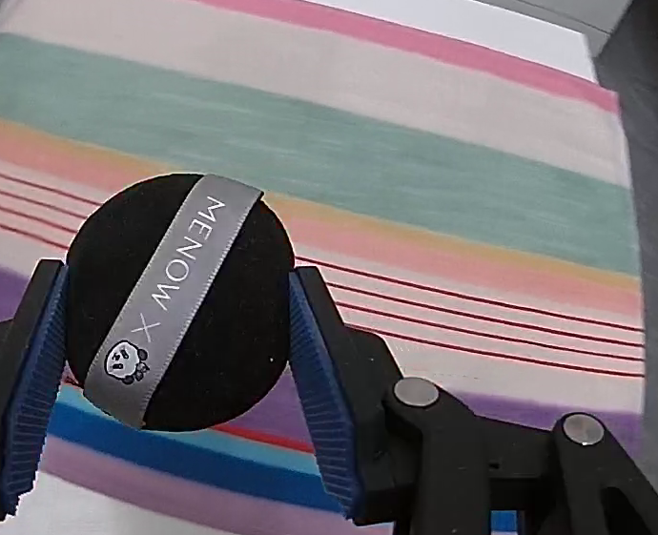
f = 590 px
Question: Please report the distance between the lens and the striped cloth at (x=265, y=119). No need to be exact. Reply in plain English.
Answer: The distance from the camera to the striped cloth at (x=265, y=119) comes out to 41 cm.

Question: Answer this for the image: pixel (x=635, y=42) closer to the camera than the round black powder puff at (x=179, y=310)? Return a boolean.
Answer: false

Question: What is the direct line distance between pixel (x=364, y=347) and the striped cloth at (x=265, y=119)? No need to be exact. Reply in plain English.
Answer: The straight-line distance between pixel (x=364, y=347) and the striped cloth at (x=265, y=119) is 35 cm.

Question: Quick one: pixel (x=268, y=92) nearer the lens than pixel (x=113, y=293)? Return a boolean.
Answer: false

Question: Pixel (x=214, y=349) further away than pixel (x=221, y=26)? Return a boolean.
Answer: false

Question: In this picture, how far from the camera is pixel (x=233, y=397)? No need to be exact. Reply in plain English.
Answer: The range from the camera to pixel (x=233, y=397) is 11 cm.

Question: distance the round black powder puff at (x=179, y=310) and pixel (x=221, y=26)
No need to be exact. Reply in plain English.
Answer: The segment joining the round black powder puff at (x=179, y=310) and pixel (x=221, y=26) has a length of 40 cm.

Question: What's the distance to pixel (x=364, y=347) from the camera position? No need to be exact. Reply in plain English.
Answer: As far as I can tell, pixel (x=364, y=347) is 10 cm from the camera.

